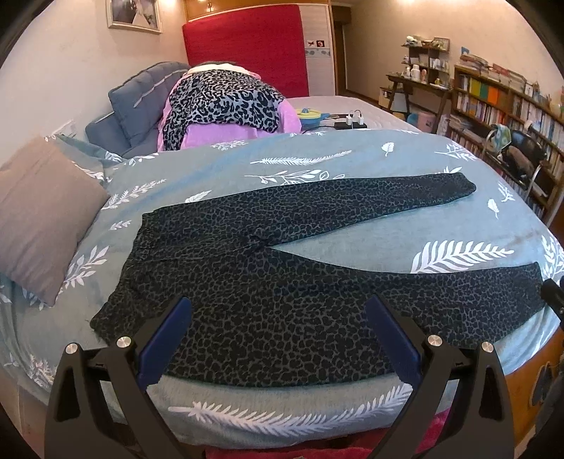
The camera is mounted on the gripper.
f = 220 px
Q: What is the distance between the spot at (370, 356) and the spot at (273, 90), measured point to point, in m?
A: ~1.239 meters
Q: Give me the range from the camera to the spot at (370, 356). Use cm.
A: Approximately 21.8 centimeters.
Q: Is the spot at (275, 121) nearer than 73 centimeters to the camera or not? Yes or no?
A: no
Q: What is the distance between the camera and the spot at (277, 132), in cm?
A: 102.5 centimeters from the camera.
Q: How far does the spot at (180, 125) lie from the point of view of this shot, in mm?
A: I'd say 1077 millimeters.
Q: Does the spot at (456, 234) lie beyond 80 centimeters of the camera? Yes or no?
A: no
